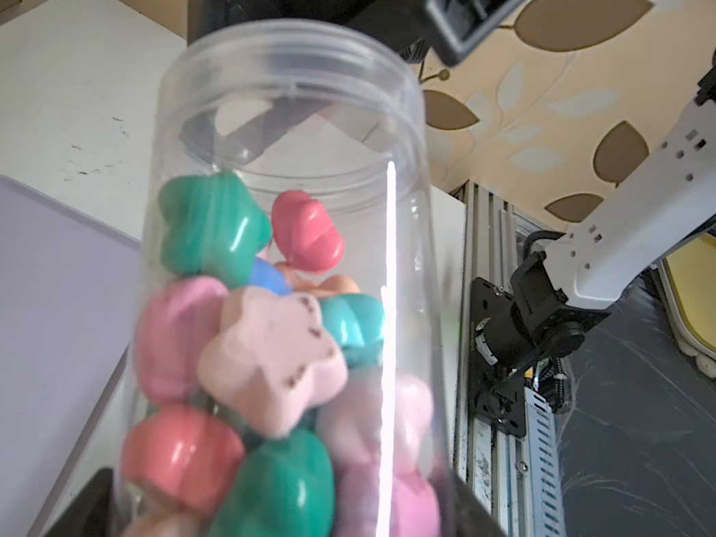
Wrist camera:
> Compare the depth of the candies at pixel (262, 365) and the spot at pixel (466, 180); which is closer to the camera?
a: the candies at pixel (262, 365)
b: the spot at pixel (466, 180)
a
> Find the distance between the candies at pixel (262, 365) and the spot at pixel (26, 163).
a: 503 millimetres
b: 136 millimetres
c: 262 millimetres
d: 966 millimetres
a
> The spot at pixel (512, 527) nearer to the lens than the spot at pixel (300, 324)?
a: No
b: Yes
a
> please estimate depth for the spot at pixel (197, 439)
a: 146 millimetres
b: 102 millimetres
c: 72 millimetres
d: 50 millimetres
c
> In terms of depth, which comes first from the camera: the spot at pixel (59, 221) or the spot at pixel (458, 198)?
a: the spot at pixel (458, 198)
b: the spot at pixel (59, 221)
b
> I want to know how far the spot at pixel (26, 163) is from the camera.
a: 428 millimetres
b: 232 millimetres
a
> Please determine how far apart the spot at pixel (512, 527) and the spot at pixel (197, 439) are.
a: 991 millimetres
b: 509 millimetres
b
